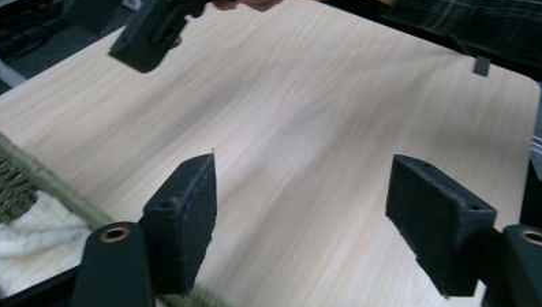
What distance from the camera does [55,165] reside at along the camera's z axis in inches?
12.90

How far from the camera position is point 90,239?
0.208ft

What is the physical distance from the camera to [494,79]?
0.431 m

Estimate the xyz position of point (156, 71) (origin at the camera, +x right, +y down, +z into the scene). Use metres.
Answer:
(-0.162, -0.116, 0.423)

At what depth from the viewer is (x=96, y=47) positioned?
1.476 ft

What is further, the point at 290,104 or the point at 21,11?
the point at 21,11

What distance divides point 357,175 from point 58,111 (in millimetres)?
373

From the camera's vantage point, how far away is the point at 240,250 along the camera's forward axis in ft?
0.915

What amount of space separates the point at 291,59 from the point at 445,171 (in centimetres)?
26.1

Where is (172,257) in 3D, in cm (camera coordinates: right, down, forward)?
(-2.3, 2.4, 6.9)

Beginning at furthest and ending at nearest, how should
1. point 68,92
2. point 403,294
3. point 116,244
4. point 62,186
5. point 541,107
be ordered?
1. point 541,107
2. point 68,92
3. point 403,294
4. point 62,186
5. point 116,244

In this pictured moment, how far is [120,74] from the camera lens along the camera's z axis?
0.417 meters

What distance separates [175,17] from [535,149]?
1574mm

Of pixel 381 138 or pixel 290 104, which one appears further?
pixel 290 104

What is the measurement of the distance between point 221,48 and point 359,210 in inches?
12.45

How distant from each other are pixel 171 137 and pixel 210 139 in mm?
47

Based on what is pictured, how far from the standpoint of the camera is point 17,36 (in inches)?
60.03

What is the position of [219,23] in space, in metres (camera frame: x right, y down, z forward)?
(-0.086, -0.216, 0.496)

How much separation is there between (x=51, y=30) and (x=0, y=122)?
1.625m

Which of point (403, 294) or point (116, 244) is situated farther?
point (403, 294)

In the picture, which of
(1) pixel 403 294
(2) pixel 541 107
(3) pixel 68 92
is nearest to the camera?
(1) pixel 403 294

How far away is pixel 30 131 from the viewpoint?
35.4cm

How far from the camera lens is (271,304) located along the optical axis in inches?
9.94
